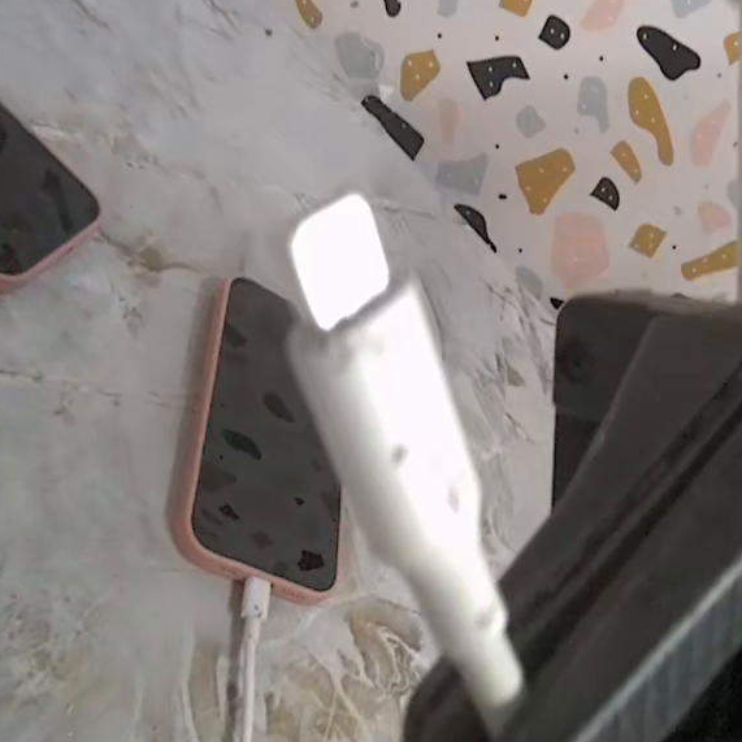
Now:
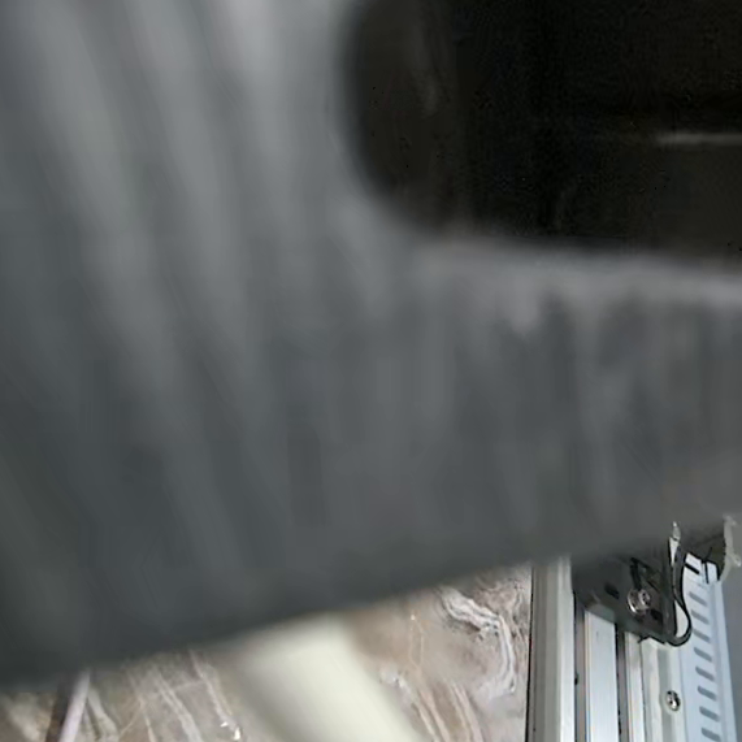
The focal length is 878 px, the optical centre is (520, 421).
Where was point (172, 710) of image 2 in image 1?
out of view
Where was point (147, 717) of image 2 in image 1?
out of view
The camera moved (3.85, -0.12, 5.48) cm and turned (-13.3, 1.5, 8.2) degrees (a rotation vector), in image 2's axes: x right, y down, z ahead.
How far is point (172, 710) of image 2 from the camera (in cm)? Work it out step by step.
In image 1: out of view, so can't triangulate
Depth: about 28.3 cm
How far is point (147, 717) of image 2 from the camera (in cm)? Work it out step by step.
In image 1: out of view, so can't triangulate
Depth: about 27.8 cm
